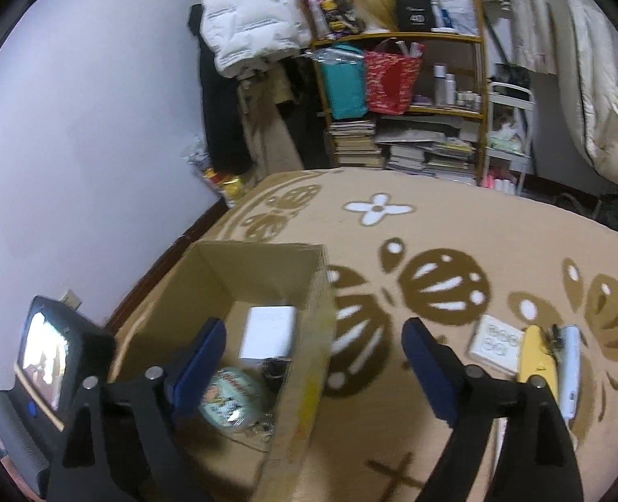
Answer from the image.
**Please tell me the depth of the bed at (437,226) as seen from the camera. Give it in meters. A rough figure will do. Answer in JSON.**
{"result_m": 0.34}

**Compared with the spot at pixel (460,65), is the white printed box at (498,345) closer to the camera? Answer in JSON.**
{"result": true}

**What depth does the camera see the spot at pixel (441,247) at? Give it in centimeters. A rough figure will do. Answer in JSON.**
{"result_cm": 31}

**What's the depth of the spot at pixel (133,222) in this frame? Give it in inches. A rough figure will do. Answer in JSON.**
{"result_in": 36}

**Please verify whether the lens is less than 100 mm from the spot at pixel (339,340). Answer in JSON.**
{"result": false}

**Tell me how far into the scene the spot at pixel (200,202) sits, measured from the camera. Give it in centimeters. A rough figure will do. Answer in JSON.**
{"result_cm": 123}

